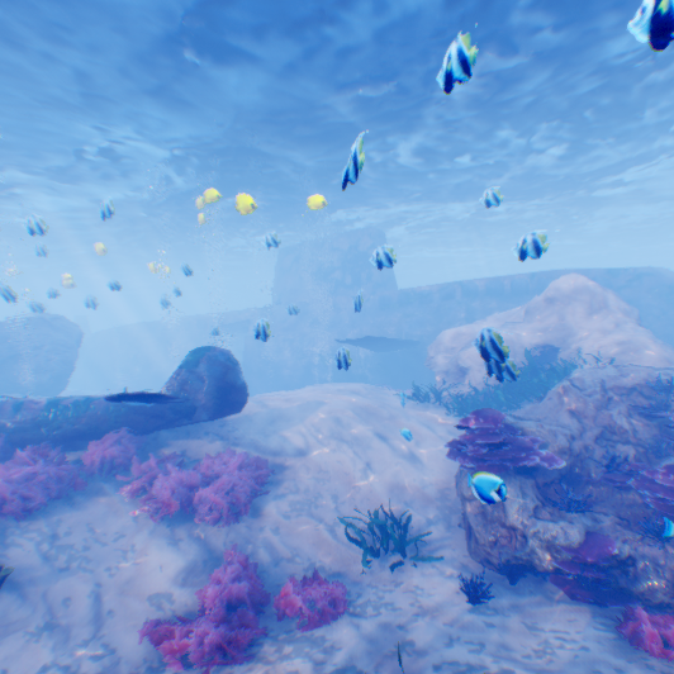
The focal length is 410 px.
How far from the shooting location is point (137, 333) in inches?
1422

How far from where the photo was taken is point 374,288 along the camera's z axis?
90.0 ft

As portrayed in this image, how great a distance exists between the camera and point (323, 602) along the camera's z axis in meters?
6.55

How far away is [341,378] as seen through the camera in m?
25.6

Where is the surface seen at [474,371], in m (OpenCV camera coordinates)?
(4.96, 1.26, 14.21)

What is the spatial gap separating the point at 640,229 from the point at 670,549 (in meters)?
50.4

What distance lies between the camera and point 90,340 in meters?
39.8

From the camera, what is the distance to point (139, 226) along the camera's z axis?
3185cm

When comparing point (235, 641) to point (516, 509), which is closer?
point (235, 641)

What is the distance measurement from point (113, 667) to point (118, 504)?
3302 mm

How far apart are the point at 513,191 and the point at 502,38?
17.0 m

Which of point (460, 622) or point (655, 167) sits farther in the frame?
point (655, 167)

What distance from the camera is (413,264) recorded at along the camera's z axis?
209 feet

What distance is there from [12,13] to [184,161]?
940 centimetres

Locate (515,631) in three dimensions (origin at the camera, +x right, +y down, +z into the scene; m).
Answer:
(2.53, 4.18, 5.43)

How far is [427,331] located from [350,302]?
19.2ft

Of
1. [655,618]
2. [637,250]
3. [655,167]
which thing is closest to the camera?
[655,618]

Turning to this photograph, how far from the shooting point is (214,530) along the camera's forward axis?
27.5 feet

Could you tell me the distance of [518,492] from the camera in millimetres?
7246

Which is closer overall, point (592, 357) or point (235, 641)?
point (235, 641)

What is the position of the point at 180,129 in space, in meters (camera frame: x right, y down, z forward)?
(-6.16, -8.21, 16.93)

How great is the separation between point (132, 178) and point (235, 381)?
16774mm

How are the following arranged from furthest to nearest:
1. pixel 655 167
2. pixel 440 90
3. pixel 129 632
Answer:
1. pixel 655 167
2. pixel 440 90
3. pixel 129 632
